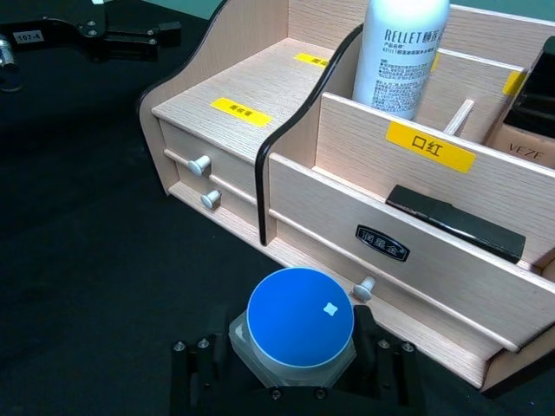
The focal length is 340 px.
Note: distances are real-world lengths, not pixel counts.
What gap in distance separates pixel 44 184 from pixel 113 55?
0.466ft

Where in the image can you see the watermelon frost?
[299, 316]

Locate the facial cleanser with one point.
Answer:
(403,52)

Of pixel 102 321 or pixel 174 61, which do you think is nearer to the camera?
pixel 102 321

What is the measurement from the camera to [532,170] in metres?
0.168

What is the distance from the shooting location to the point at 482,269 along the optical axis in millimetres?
154

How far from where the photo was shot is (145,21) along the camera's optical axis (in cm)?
62.0

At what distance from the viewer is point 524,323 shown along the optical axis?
0.157 meters

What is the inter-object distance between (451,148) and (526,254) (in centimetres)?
7.7

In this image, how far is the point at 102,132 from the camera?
14.84 inches

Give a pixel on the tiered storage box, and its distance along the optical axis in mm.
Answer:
(261, 78), 283 mm

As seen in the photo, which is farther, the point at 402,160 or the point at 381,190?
the point at 381,190

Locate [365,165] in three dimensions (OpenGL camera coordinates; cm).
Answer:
(6.1, 2.9, -23.1)

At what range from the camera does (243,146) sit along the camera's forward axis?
0.221 m

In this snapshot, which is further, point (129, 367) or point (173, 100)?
point (173, 100)

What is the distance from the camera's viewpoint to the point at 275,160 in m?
0.200

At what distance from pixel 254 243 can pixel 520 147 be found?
0.182 meters

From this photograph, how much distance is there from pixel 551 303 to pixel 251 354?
13.9 centimetres

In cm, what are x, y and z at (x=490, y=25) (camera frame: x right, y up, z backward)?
(15.0, 12.7, -23.6)

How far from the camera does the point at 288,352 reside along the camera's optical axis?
15.8cm
